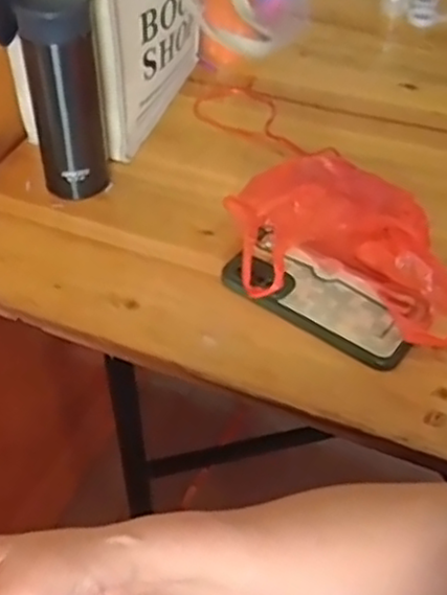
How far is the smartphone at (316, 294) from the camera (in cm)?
59.5
